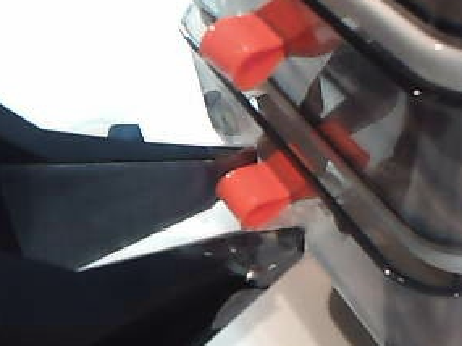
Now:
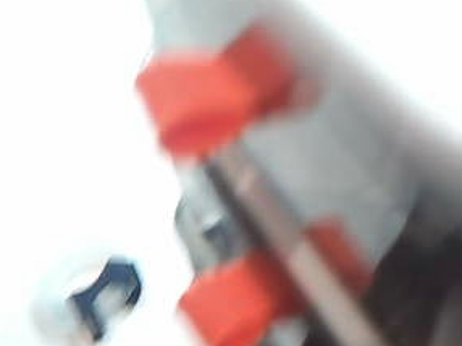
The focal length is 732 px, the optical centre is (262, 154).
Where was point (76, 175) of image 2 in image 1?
[68, 64]
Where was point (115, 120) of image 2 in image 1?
[102, 13]
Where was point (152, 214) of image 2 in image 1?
[146, 95]
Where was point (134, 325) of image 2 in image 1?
hidden
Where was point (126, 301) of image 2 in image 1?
hidden
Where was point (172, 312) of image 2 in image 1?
hidden
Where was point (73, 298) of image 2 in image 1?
hidden
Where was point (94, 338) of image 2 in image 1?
hidden
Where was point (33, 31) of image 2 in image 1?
out of view
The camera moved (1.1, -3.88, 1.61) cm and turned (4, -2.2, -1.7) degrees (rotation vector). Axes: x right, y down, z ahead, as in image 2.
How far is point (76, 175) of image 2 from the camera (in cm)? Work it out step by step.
In image 1: (68, 64)
Lens distortion: small
With the camera's turn undone = (68, 64) rotated by (-4, 2.2, 1.7) degrees = (101, 111)
Shift in y = 111 - 175 = -64 px
Pixels from centre = 111 - 154 = -43 px
Depth = (focal length × move down - pixels from centre × move ahead) / shift = (732 × (-3.88) - (-43) × 1.61) / (-64) = (-2840.16 - (-69.23)) / (-64) = -2770.93 / (-64) = 43.3 cm
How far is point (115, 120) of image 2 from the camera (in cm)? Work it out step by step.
In image 1: (102, 13)
Lens distortion: small
With the camera's turn undone = (102, 13) rotated by (-4, 2.2, 1.7) degrees = (136, 62)
Shift in y = 62 - 120 = -58 px
Pixels from centre = 62 - 154 = -92 px
Depth = (focal length × move down - pixels from centre × move ahead) / shift = (732 × (-3.88) - (-92) × 1.61) / (-58) = (-2840.16 - (-148.12)) / (-58) = -2692.04 / (-58) = 46.4 cm
